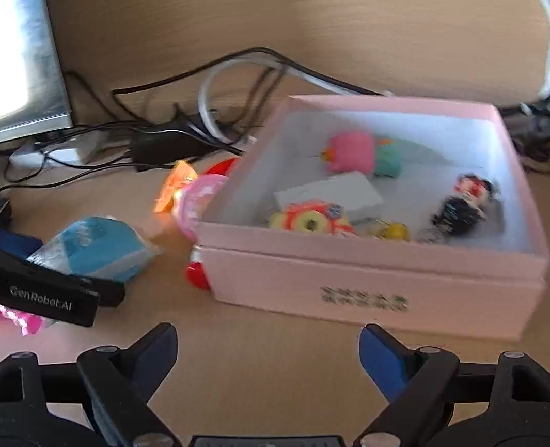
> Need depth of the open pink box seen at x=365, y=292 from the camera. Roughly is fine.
Around 20 cm.
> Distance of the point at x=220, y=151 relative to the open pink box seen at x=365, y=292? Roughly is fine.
Around 28 cm.
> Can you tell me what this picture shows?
A robot gripper is over a wooden table that holds an open pink box with small colourful items inside, with more items and tangled cables around it.
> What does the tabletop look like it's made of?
Light-coloured wood
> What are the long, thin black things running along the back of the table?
Cables
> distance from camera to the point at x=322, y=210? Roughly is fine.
Around 26 cm.
